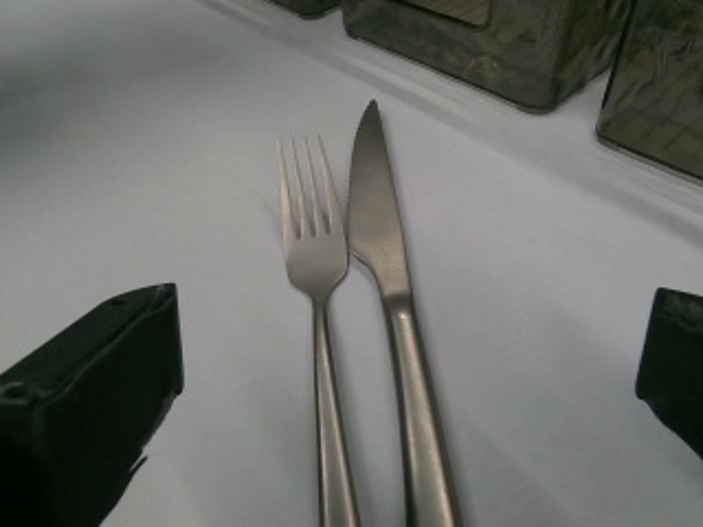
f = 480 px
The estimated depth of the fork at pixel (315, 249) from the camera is 0.18 m.
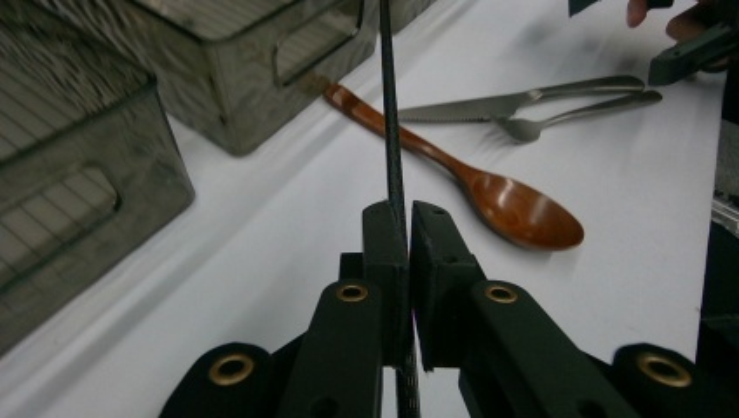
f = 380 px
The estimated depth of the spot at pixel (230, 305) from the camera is 0.18 m.
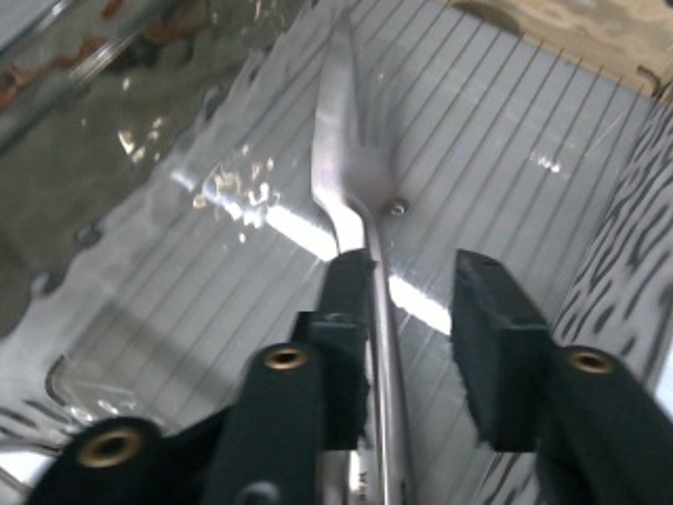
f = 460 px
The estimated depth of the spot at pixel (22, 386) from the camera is 0.17 m.
